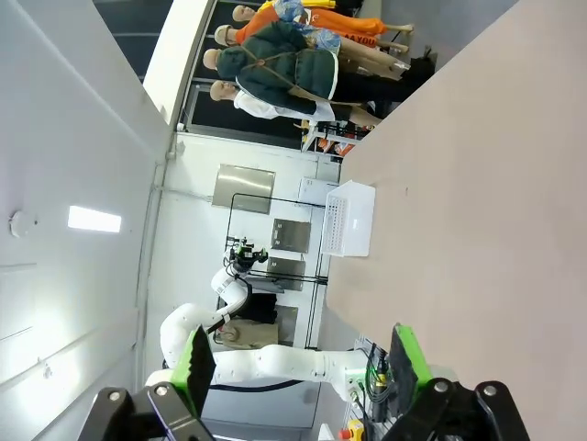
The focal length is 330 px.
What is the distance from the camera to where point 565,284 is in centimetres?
26.8

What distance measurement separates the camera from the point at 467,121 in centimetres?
48.9

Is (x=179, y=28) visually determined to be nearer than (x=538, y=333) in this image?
No

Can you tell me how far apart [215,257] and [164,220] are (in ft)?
2.755

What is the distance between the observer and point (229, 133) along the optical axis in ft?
13.980

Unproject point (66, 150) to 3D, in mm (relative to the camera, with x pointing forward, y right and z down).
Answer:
(1955, -1652, -596)

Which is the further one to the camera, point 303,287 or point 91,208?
point 303,287

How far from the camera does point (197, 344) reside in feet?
0.397

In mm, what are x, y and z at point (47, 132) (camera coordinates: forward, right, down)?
(1680, -1625, -654)

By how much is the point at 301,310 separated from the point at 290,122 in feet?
8.190

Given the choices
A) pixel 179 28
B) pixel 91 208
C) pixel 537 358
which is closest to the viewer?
pixel 537 358

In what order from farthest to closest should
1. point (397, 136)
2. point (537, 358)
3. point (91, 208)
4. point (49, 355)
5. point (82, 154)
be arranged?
1. point (91, 208)
2. point (82, 154)
3. point (49, 355)
4. point (397, 136)
5. point (537, 358)

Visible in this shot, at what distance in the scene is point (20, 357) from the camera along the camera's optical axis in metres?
1.533

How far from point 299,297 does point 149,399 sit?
14.033 ft

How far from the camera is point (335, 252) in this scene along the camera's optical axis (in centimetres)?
110.1

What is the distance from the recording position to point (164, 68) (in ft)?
12.016

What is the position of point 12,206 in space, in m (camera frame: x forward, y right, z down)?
(1.465, -1.687, -0.159)

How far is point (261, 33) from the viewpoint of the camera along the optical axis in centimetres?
191.5

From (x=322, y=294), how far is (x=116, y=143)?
10.014 feet

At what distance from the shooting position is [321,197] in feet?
13.892

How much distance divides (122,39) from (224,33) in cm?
247.8

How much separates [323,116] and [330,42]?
1.872ft

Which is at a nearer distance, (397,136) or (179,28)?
(397,136)
